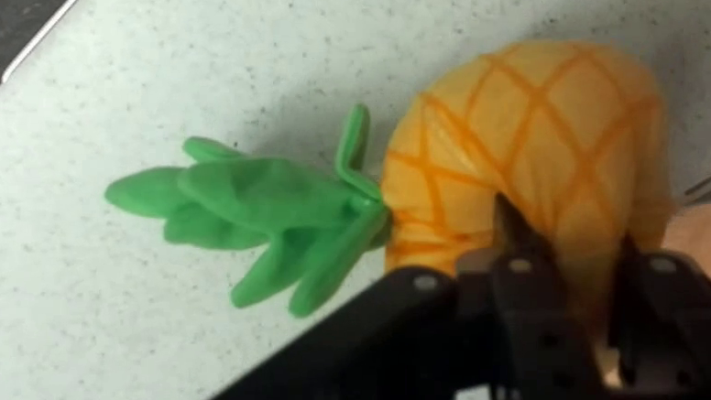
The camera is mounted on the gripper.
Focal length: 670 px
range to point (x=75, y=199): 27cm
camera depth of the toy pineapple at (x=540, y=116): 15cm
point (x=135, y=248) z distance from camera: 27cm
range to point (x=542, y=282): 12cm
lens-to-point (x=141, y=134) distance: 26cm
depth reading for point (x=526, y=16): 23cm
